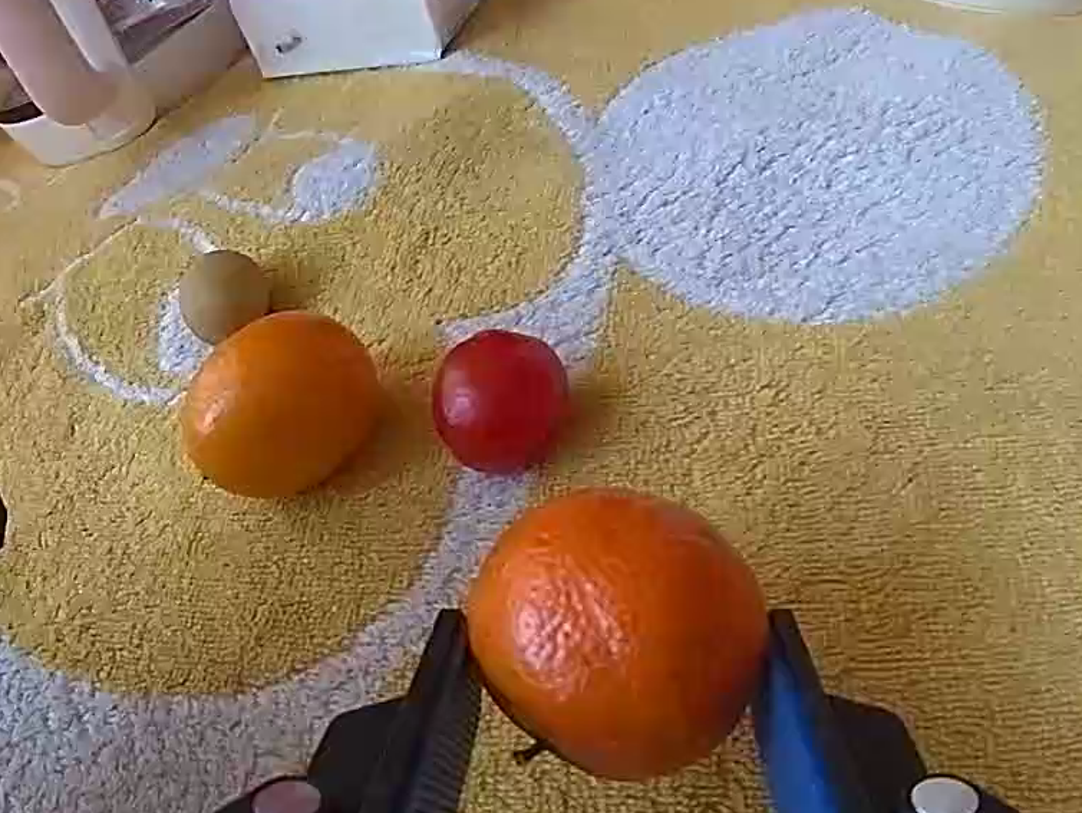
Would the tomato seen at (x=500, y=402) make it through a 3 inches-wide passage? yes
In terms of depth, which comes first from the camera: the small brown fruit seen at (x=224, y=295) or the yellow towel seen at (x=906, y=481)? yellow towel
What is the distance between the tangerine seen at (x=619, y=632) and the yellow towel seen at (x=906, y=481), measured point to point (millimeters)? 85
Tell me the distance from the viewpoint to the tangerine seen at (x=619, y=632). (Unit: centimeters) 10.0
